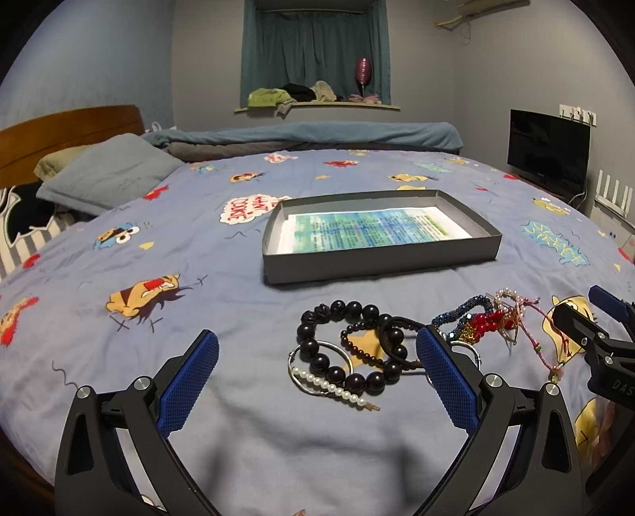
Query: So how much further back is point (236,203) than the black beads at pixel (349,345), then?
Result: 12.3in
